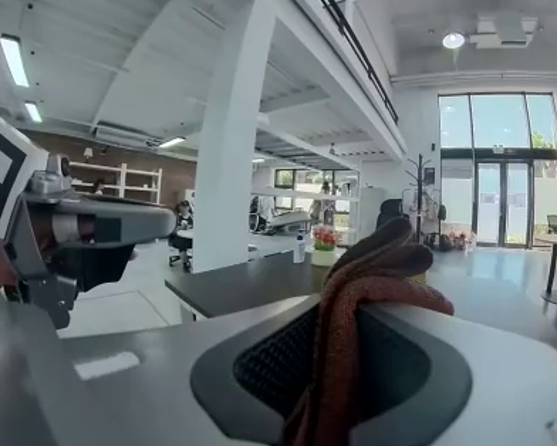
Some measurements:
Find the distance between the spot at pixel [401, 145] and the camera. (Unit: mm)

4455mm

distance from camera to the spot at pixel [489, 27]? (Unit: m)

1.929m

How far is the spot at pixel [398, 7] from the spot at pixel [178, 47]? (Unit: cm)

449.6cm

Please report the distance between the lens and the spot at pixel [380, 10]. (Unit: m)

2.936m

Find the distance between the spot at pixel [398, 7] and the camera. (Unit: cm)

270.0cm

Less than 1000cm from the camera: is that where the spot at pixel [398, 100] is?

yes

